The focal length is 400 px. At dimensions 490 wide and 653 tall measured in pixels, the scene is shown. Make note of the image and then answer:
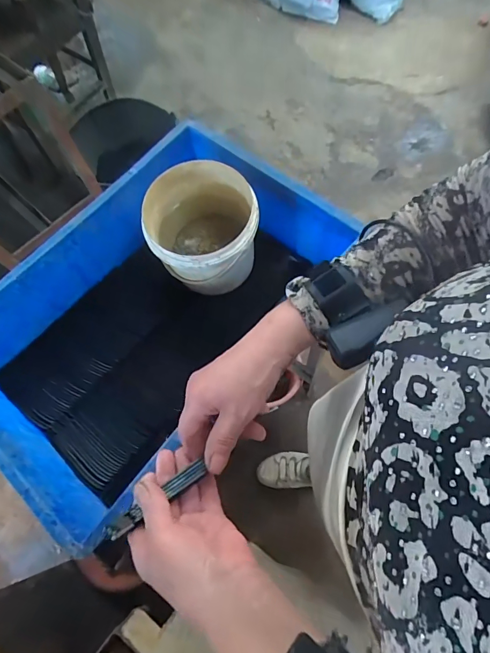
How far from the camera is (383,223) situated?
0.333 metres

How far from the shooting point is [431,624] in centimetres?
14.8

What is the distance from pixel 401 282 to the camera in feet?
1.060

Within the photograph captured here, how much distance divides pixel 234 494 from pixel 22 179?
59.12 inches

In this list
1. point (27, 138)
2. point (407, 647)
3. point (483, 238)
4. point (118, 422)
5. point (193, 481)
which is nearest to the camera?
point (407, 647)

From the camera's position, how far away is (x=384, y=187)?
4.969 feet

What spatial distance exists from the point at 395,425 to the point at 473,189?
208mm

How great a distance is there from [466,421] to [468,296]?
62 millimetres

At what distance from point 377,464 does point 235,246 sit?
38.6cm

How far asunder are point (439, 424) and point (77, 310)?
2.064 ft

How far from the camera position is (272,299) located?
26.06 inches

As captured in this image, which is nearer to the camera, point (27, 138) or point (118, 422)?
point (118, 422)

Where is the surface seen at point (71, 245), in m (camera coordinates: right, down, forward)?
(-0.255, -0.118, 0.579)

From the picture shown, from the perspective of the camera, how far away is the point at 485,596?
14.0 centimetres

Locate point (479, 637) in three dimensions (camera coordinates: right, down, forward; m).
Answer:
(0.081, 0.108, 0.137)

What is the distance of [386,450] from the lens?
7.30 inches

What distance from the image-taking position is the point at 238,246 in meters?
0.528

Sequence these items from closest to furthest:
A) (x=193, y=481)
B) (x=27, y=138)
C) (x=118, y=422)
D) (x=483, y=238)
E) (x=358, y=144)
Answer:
1. (x=483, y=238)
2. (x=193, y=481)
3. (x=118, y=422)
4. (x=27, y=138)
5. (x=358, y=144)

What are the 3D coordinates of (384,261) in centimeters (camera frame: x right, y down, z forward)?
(11.2, -5.2, 31.9)

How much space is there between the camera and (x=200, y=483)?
36.7 cm

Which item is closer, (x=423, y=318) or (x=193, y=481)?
(x=423, y=318)

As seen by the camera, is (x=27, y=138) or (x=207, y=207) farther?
(x=27, y=138)

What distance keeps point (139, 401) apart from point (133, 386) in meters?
0.027
